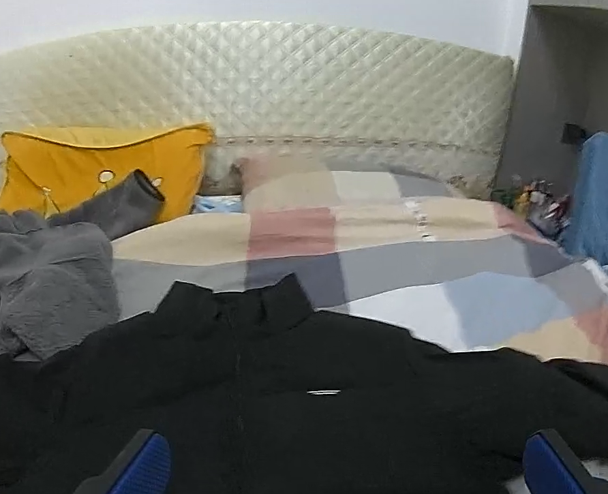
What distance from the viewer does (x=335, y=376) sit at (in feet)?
1.623

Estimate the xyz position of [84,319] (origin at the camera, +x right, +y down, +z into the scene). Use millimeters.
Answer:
(-340, 98, 577)

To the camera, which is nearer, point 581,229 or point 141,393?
point 141,393

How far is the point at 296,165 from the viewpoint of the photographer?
1.152 meters

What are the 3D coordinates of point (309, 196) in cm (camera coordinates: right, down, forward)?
(1.3, -12.3, 102.2)

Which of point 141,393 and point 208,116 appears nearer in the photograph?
point 141,393

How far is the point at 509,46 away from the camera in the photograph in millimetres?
1265

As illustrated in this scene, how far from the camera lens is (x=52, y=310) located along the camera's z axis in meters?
0.547

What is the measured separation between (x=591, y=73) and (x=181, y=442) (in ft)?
5.797

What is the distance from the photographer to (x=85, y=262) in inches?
25.96

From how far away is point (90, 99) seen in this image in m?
1.083

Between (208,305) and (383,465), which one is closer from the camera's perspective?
(383,465)

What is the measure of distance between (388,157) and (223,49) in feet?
1.994

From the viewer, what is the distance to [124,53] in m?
1.057

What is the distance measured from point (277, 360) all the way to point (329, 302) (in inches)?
9.13

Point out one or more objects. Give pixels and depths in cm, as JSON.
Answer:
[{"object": "black puffer jacket", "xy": [324, 476], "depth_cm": 35.8}, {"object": "padded headboard", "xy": [242, 88], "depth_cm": 116.4}, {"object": "grey fleece garment", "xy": [3, 285], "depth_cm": 58.8}, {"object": "yellow pillow", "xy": [99, 170], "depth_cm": 103.8}]

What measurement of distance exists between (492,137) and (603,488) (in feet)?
4.805

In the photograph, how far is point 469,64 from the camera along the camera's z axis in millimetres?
1211
